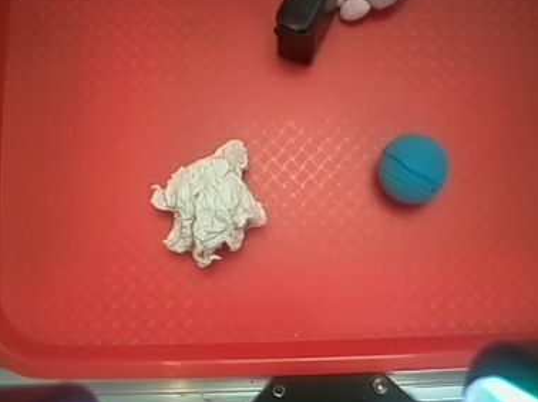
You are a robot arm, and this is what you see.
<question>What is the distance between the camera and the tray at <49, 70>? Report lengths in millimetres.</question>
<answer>288 millimetres</answer>
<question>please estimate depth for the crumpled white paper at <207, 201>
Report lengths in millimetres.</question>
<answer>244 millimetres</answer>
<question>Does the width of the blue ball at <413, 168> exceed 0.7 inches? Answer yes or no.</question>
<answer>yes</answer>
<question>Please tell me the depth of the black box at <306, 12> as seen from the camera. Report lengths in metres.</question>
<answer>0.254 metres</answer>
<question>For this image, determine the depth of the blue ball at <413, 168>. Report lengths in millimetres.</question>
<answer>251 millimetres</answer>
